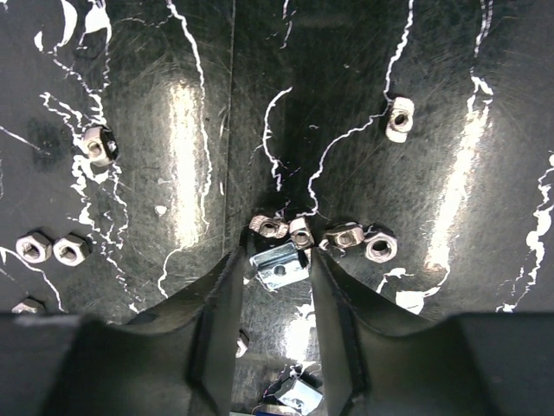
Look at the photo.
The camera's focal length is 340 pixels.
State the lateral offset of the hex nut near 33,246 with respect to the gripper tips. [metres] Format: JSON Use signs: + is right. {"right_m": -0.116}
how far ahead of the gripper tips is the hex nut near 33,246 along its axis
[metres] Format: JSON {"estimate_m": 0.010}
